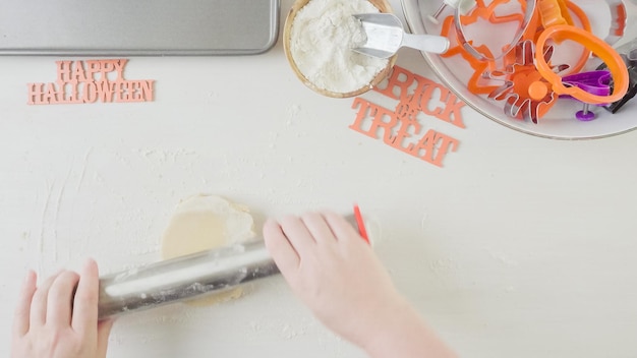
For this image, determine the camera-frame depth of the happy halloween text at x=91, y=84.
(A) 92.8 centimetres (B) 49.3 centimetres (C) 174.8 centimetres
A

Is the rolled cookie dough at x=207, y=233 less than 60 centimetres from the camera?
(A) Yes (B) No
B

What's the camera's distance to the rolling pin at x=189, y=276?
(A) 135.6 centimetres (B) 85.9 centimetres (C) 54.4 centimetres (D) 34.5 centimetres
B

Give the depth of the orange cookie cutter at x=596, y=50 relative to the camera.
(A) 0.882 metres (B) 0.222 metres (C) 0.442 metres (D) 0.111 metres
A

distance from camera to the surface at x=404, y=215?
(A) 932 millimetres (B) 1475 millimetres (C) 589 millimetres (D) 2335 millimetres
A

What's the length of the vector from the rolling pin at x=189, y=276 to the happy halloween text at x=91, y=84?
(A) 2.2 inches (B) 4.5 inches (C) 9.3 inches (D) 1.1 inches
C

